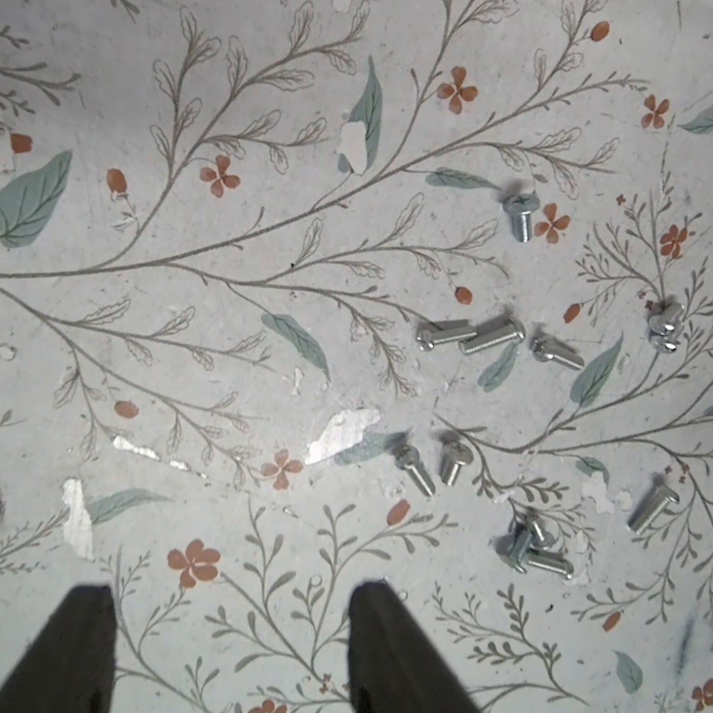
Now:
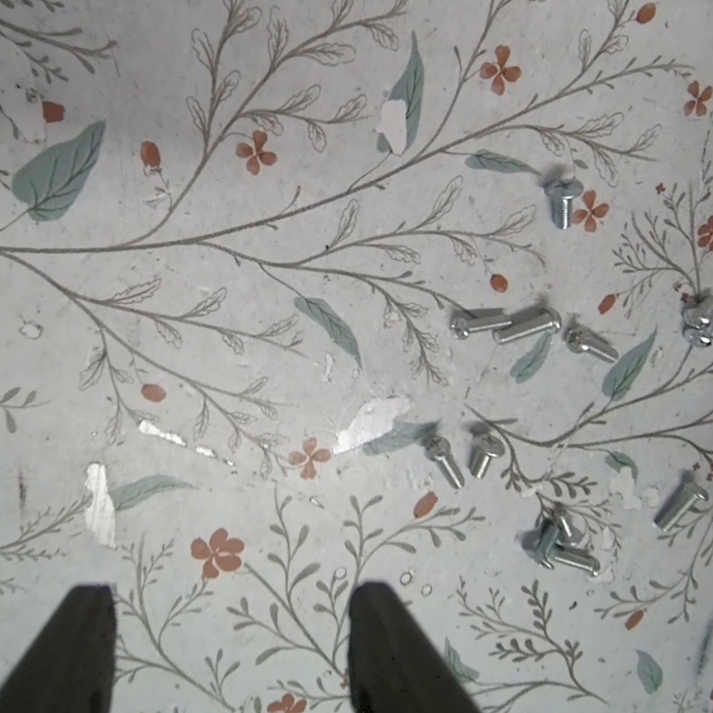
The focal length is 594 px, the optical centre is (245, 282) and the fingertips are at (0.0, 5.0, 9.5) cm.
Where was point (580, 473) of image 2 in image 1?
[552, 479]
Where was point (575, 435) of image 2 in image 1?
[545, 442]
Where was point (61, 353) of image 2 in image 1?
[35, 373]
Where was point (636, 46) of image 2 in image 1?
[591, 63]
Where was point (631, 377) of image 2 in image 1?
[599, 383]
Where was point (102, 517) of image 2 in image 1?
[79, 531]
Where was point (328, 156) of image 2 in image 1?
[290, 178]
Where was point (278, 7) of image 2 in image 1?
[237, 37]
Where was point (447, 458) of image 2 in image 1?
[418, 466]
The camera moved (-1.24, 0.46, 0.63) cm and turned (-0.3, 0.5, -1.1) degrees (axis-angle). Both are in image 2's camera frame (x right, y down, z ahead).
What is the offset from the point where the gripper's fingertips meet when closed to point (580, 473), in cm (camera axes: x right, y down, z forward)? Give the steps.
Match in image 1: (552, 479)
Lens distortion: small
Corrected for the turn = (552, 479) rotated by (0.3, -0.5, 1.1) degrees = (541, 480)
Parallax in x = 541 − 580 = -39 px
Pixels from centre = 541 − 245 = 296 px
Depth = (focal length × move right − pixels from centre × move ahead) / parallax = (594 × (-1.24) − 296 × 0.63) / (-39) = (-736.56 − 186.48) / (-39) = -923.04 / (-39) = 23.7 cm
Right of the camera ≈ 13.5 cm
Down from the camera ≈ 7.2 cm
Offset = (right, down, depth) − fingertips = (13.5, 7.2, 23.7) − (0.0, 5.0, 9.5) = (13.5, 2.2, 14.2) cm
If I closed now, would that point be between the fingertips? no
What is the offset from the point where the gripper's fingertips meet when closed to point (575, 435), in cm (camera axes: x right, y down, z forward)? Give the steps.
Match in image 1: (545, 442)
Lens distortion: small
Corrected for the turn = (545, 442) rotated by (0.3, -0.5, 1.1) degrees = (535, 444)
Parallax in x = 535 − 575 = -40 px
Pixels from centre = 535 − 245 = 290 px
Depth = (focal length × move right − pixels from centre × move ahead) / parallax = (594 × (-1.24) − 290 × 0.63) / (-40) = (-736.56 − 182.7) / (-40) = -919.26 / (-40) = 23.0 cm
Right of the camera ≈ 12.9 cm
Down from the camera ≈ 5.6 cm
Offset = (right, down, depth) − fingertips = (12.9, 5.6, 23.0) − (0.0, 5.0, 9.5) = (12.9, 0.6, 13.5) cm
If I closed now, would that point be between the fingertips? no
